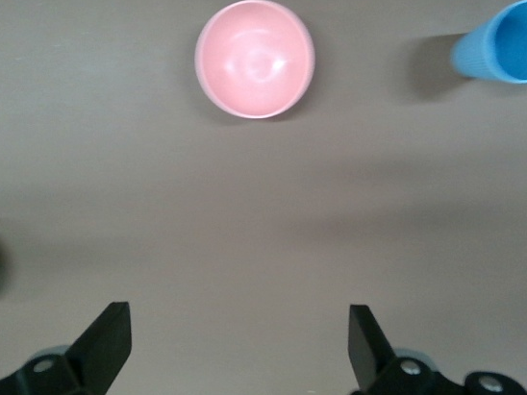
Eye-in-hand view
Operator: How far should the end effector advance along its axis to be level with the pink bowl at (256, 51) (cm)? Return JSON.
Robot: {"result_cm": 33.7}
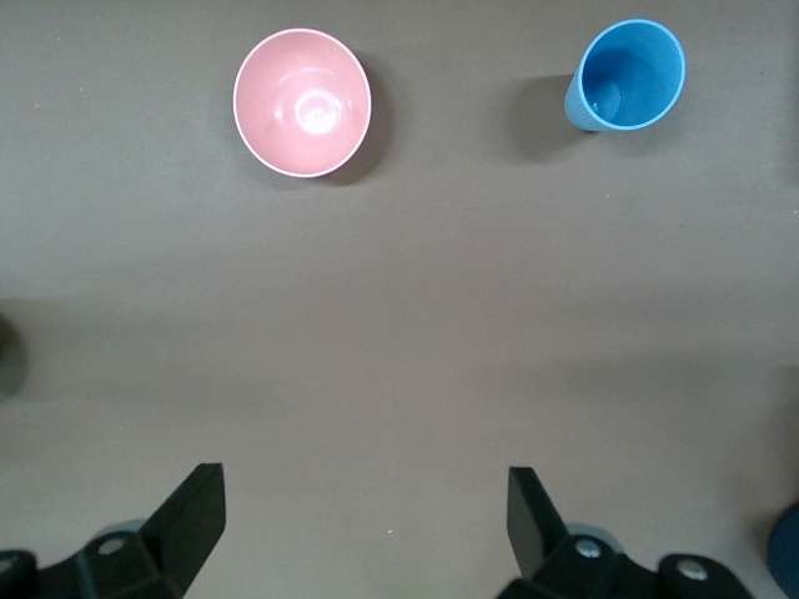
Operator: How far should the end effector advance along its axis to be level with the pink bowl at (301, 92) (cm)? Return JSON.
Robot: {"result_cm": 36.4}
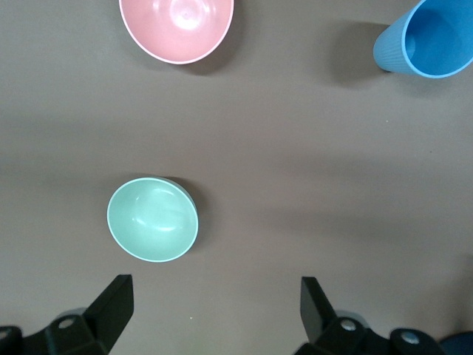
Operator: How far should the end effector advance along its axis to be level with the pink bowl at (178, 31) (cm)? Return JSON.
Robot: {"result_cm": 24.4}
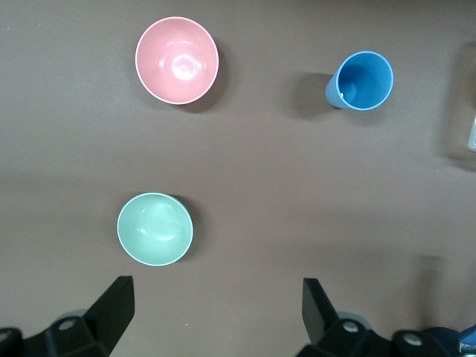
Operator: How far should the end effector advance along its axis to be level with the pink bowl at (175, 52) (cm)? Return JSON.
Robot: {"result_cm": 36.5}
